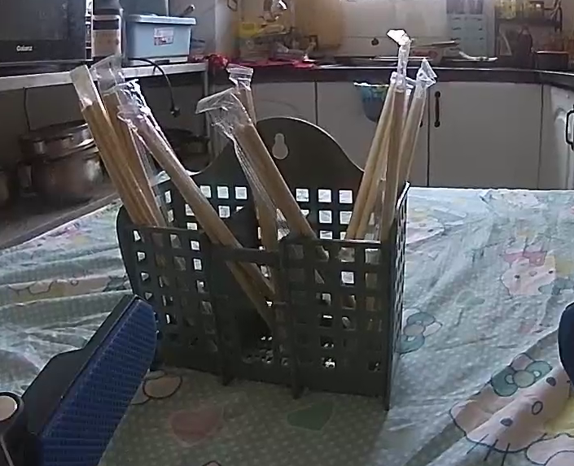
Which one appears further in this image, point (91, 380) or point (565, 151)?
point (565, 151)

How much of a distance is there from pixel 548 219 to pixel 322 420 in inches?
16.32

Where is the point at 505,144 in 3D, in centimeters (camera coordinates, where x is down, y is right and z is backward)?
(-30.4, 76.9, -162.9)

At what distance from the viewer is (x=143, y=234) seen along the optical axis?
30.9cm

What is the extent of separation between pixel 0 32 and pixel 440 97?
1.401 m

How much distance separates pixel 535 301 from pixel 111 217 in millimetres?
550

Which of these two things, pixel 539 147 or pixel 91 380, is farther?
pixel 539 147

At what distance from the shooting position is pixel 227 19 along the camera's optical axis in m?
2.166

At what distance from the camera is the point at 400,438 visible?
0.258 metres

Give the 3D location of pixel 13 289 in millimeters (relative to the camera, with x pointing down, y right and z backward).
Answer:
(63, -273, -443)

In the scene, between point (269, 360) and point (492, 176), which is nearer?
point (269, 360)

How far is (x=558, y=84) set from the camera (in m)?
1.314

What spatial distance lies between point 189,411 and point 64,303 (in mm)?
192

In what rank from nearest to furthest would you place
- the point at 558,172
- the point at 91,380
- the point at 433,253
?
the point at 91,380, the point at 433,253, the point at 558,172

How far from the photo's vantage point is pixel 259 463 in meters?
0.248

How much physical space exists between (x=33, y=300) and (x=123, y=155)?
22.5cm

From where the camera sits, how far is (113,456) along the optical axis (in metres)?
0.251

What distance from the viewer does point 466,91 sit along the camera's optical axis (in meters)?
1.613

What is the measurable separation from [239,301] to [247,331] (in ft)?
0.075

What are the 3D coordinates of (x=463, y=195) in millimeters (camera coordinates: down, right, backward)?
(-50, 246, -668)

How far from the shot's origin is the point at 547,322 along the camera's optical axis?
0.344 meters

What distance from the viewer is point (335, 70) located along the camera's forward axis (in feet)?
5.665

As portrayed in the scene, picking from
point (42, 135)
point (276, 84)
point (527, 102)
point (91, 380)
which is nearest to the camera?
point (91, 380)
